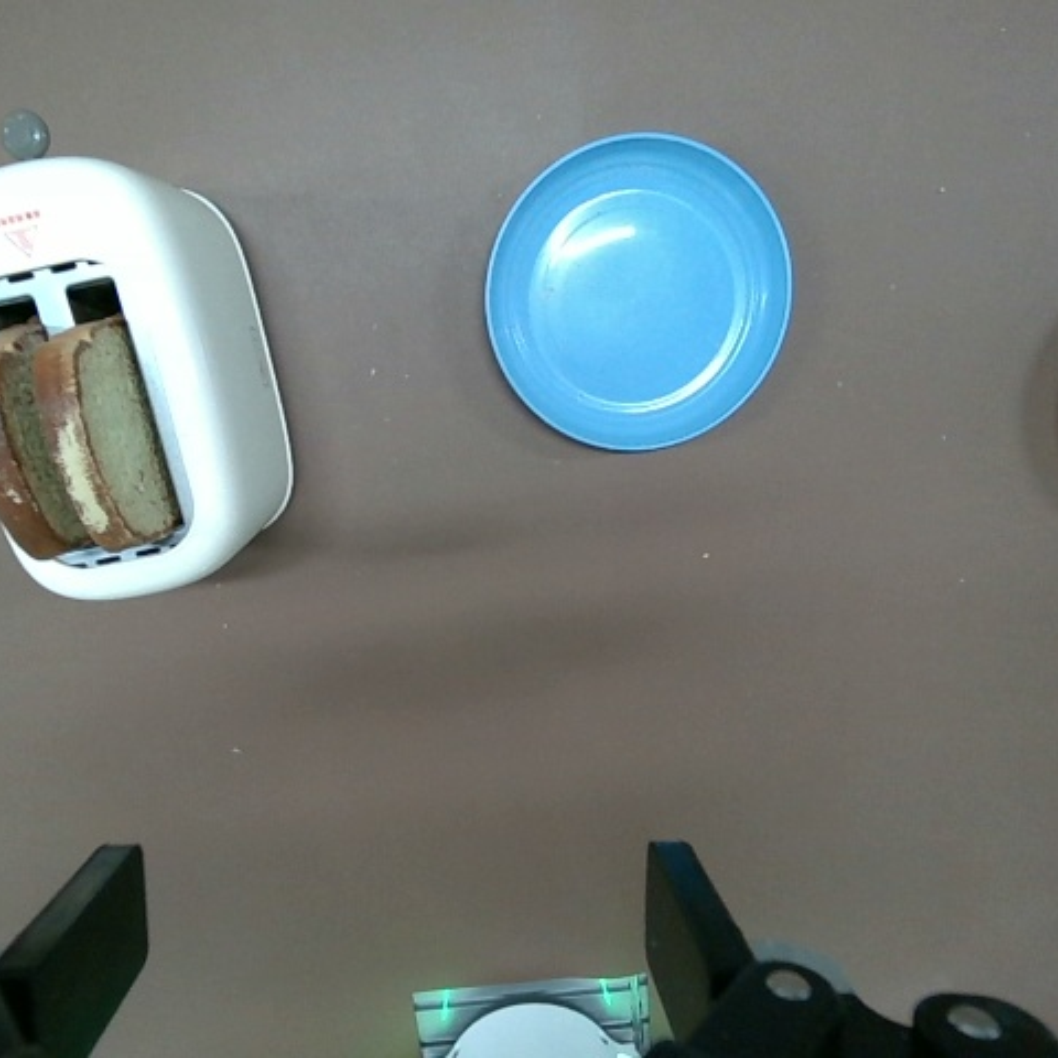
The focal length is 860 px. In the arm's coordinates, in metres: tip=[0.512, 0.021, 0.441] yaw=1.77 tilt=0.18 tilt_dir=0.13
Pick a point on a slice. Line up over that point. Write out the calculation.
Slice: pixel (100, 424)
Spot straight below the gripper: (444, 454)
Error right in the image ≈ -0.148 m
Error up in the image ≈ 0.053 m
Image right, in the arm's axes = (cos(yaw), sin(yaw)) = (cos(1.77), sin(1.77)) = (-0.198, 0.980)
Image up, in the arm's axes = (-sin(yaw), cos(yaw)) = (-0.980, -0.198)
Move = error right × image right + error up × image up = -0.148 × (-0.198, 0.980) + 0.053 × (-0.980, -0.198) = (-0.023, -0.156) m
Goal = tip + move = (0.512, 0.021) + (-0.023, -0.156) = (0.489, -0.135) m
Distance to move = √((-0.023)² + (-0.156)²) = 0.158 m
Lined up to begin with (within 0.02 m)? 0.158 ≥ 0.02, so no
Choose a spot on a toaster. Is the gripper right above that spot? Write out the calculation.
Toaster: pixel (60, 241)
Spot straight below the gripper: (444, 454)
Error right in the image ≈ -0.179 m
Error up in the image ≈ 0.135 m
Image right, in the arm's axes = (cos(yaw), sin(yaw)) = (cos(1.77), sin(1.77)) = (-0.198, 0.980)
Image up, in the arm's axes = (-sin(yaw), cos(yaw)) = (-0.980, -0.198)
Move = error right × image right + error up × image up = -0.179 × (-0.198, 0.980) + 0.135 × (-0.980, -0.198) = (-0.097, -0.202) m
Goal = tip + move = (0.512, 0.021) + (-0.097, -0.202) = (0.415, -0.181) m
Distance to move = √((-0.097)² + (-0.202)²) = 0.224 m
Lined up (within 0.02 m)? 0.224 ≥ 0.02, so no
